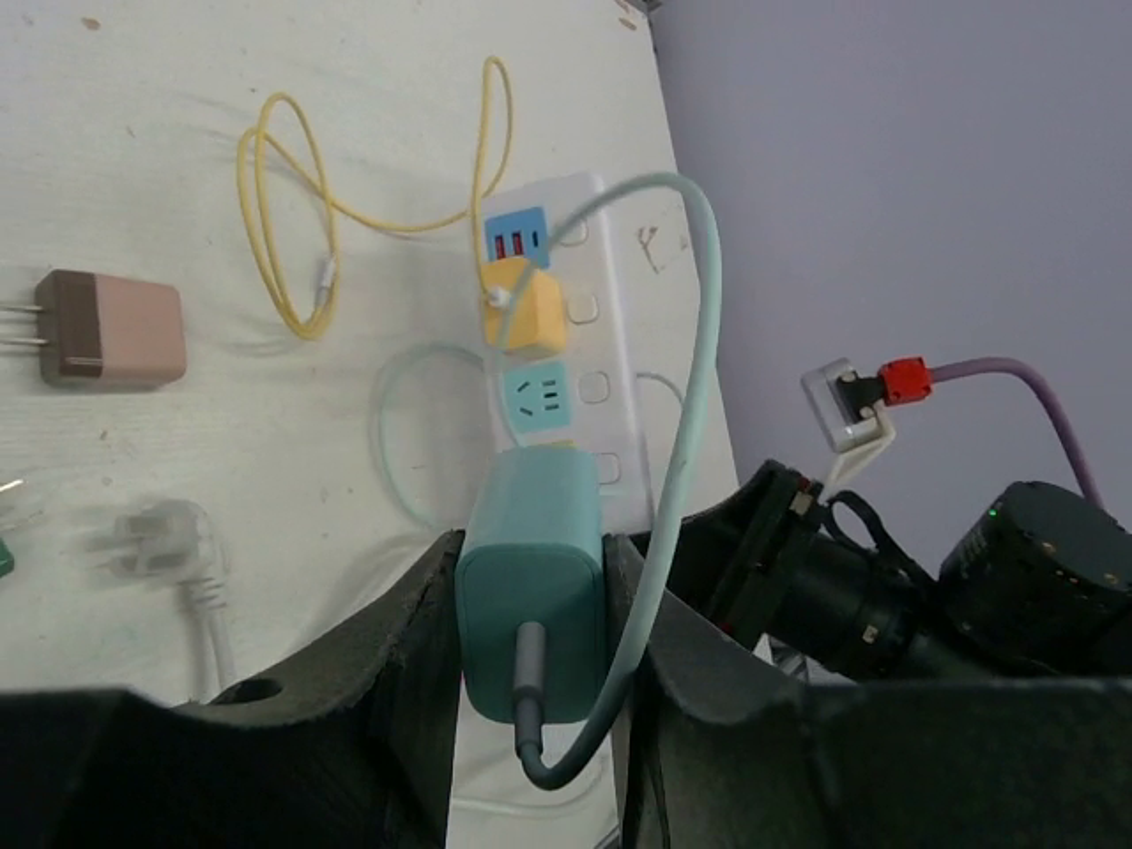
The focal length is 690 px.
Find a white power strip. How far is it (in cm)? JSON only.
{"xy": [575, 397], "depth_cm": 34.9}
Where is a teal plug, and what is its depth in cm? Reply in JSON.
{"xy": [527, 566], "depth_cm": 11.9}
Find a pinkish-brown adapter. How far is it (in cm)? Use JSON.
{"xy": [112, 331], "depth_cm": 26.2}
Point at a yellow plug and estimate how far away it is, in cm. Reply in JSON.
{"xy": [536, 335], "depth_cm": 33.5}
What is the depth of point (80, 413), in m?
0.272
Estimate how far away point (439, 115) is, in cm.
45.7
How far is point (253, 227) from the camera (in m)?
0.342
